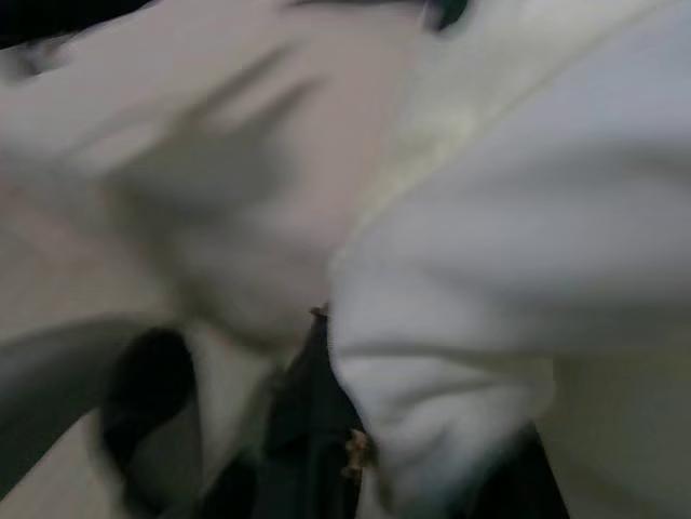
From the lens, the surface at column 448, row 430 is about 6.1 cm away.
The surface at column 333, row 320 appears at a camera distance of 6.9 cm.
Measured from the camera, the surface at column 662, row 164 is 5.6 cm away.
The surface at column 681, row 314 lies at roughly 6.3 cm from the camera.
In this image, the depth of the surface at column 671, row 201 is roughly 5.7 cm.
The distance from the camera to the surface at column 360, row 302 is 6.5 cm.
